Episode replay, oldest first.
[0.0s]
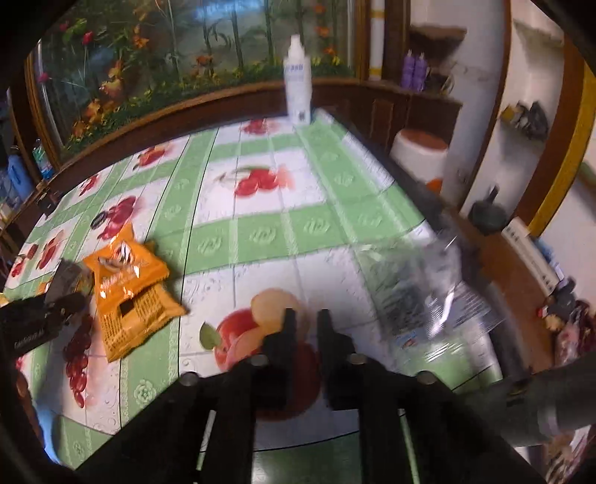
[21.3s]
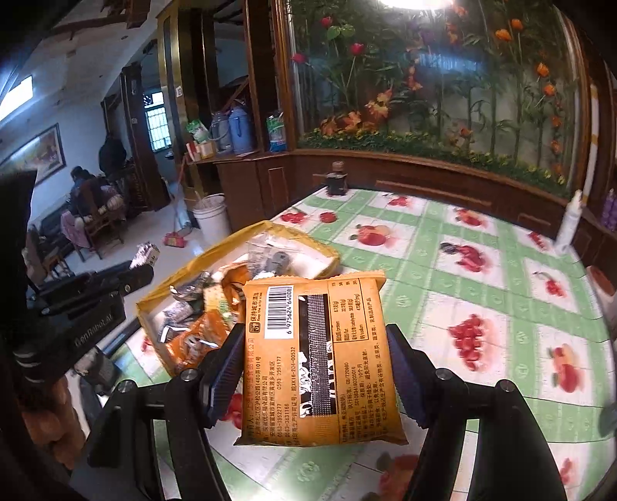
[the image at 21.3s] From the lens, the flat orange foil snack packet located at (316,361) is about four inches away.
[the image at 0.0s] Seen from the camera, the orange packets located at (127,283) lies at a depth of five inches.
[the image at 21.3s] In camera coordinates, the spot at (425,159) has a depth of forty-two inches.
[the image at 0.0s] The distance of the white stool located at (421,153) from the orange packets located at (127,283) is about forty-one inches.
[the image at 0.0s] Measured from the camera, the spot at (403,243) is seven inches away.
